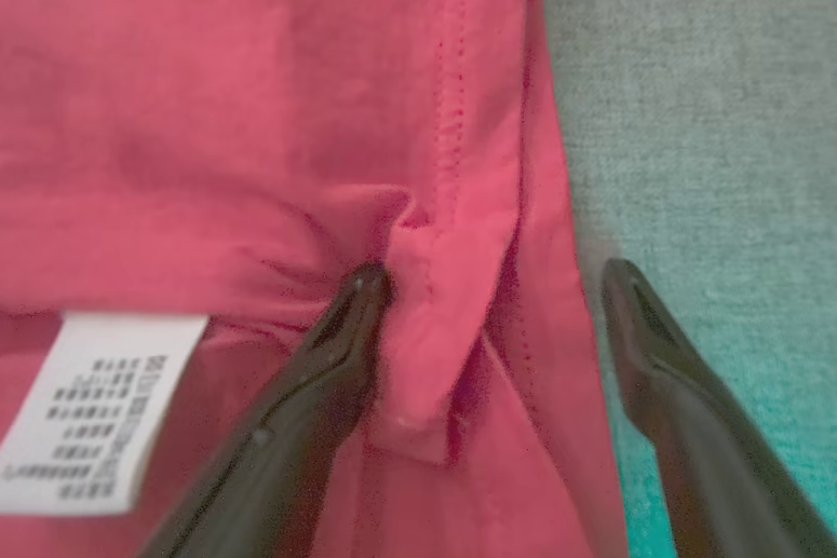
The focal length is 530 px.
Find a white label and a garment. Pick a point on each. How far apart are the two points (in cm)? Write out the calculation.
White label: at (85, 407), depth ≈ 7.5 cm
Garment: at (172, 75), depth ≈ 9.9 cm
Offset in the image plane ≈ 5.5 cm
Depth offset = 9.9 − 7.5 = 2.4 cm
Distance = √(offset in the image plane² + depth offset²) = √(5.5² + 2.4²) = 6.0 cm
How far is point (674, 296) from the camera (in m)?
0.10
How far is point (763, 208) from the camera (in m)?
0.10
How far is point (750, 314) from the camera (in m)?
0.09
